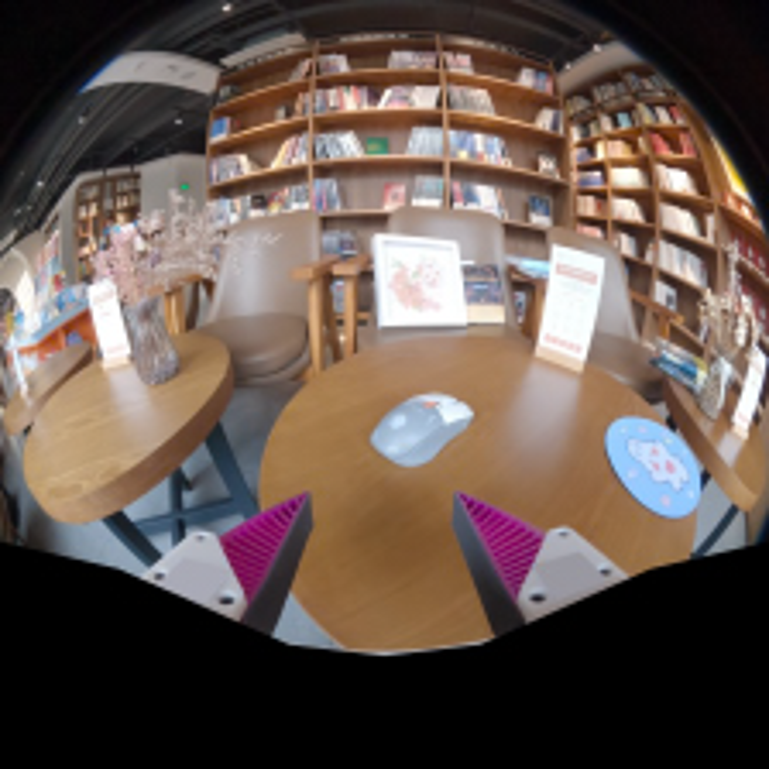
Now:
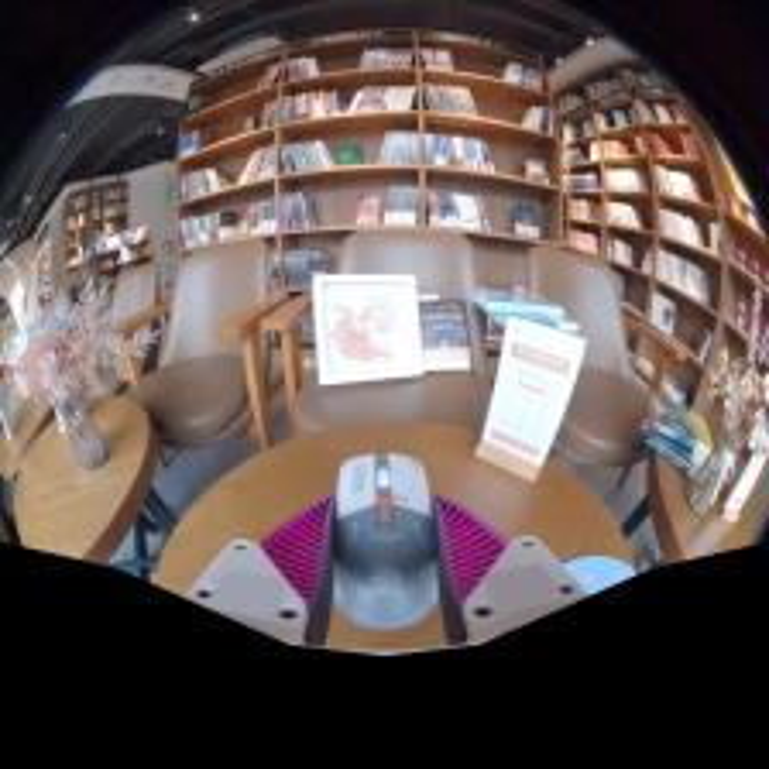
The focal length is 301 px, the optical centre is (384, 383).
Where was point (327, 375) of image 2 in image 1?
[388, 318]
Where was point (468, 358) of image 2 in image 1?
[502, 313]
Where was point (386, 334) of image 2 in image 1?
[435, 289]
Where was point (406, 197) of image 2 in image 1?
[432, 186]
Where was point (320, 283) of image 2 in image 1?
[380, 241]
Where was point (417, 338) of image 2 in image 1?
[460, 293]
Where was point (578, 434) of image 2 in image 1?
[600, 371]
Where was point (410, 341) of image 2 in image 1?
[455, 296]
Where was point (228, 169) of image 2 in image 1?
[258, 155]
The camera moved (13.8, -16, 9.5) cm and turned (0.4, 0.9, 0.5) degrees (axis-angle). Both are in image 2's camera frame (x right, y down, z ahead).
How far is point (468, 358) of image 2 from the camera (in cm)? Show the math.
In image 1: (502, 313)
Lens distortion: too large to triangulate
Depth ≈ 86.0 cm
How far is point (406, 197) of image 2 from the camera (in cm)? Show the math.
In image 1: (432, 186)
Lens distortion: too large to triangulate
Depth ≈ 148.3 cm
